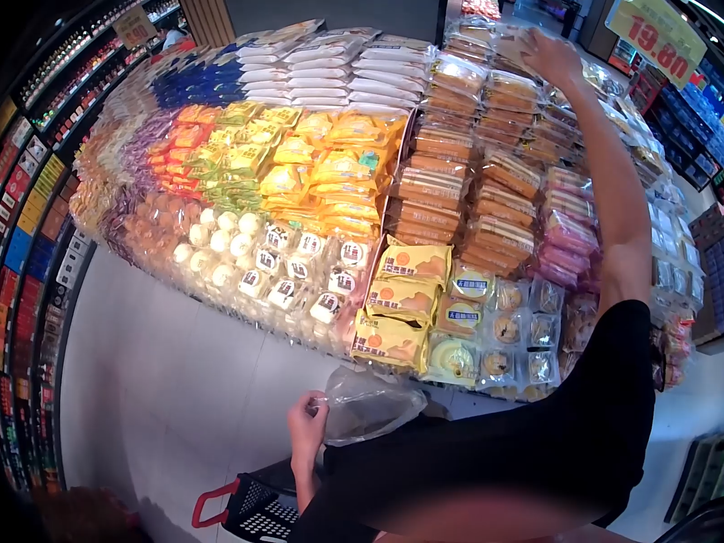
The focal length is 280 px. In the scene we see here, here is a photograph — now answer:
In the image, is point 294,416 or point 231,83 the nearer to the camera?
point 294,416

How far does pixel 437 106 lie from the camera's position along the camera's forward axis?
1.628ft

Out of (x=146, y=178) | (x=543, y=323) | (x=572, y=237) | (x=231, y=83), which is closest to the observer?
(x=572, y=237)

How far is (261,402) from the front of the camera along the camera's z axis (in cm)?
141.9

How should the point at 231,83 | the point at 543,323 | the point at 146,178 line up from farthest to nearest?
the point at 146,178
the point at 231,83
the point at 543,323

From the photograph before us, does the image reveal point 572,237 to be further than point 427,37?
No

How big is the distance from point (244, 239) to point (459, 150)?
0.540 metres

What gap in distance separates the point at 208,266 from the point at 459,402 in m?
1.497

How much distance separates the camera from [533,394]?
1.650 ft

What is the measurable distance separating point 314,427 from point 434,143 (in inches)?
23.12

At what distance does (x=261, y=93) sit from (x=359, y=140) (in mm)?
353

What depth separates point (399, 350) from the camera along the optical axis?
498mm

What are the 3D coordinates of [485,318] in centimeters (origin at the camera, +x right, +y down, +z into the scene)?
(24.3, 9.3, 51.1)

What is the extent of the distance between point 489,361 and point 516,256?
21.1 centimetres

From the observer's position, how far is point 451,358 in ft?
1.571

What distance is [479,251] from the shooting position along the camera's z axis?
502 millimetres

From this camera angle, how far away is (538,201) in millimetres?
469

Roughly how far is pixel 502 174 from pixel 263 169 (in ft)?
1.666

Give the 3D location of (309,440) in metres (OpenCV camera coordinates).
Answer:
(-0.096, 0.295, 0.419)

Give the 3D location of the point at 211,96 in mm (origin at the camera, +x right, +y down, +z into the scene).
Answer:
(-461, -520, 627)

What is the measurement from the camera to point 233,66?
52.6 centimetres

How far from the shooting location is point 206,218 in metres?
0.711

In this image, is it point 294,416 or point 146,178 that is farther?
point 146,178
